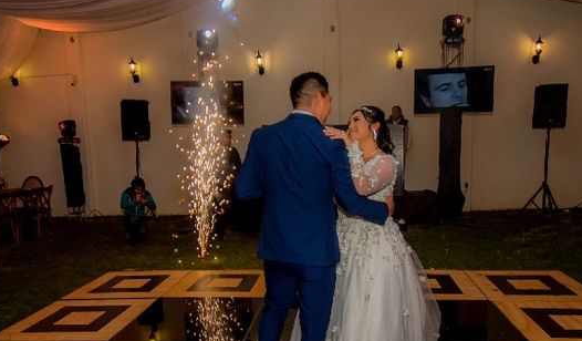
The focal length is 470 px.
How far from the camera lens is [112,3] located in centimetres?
724

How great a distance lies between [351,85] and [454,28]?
7.03 ft

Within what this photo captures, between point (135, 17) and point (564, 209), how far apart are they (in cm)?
867

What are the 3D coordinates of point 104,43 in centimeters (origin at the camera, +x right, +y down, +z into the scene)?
(-372, -256, 951)

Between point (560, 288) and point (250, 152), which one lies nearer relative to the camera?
point (250, 152)

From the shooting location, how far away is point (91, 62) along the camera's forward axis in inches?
376

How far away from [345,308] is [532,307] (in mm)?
2375

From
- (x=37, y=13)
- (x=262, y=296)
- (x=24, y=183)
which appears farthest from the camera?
(x=24, y=183)

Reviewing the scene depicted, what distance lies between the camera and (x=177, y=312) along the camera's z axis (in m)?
4.21

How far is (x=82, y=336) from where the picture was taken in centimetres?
379

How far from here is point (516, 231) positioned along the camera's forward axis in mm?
7088

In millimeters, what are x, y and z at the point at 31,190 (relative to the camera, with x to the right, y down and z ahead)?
(-4351, 327, 8160)

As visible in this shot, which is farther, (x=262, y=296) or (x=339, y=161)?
(x=262, y=296)

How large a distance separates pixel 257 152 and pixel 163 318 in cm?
234

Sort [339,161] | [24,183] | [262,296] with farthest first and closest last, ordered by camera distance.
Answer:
[24,183] → [262,296] → [339,161]

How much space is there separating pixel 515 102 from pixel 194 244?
253 inches

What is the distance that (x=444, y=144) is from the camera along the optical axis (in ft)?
26.3

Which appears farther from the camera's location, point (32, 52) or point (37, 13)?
point (32, 52)

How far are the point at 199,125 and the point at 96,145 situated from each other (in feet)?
7.06

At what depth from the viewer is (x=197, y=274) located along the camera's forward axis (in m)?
5.35

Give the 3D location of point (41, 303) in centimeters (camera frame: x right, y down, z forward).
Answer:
(-236, 126, 466)

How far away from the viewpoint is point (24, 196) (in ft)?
27.0

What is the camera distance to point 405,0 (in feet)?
28.9
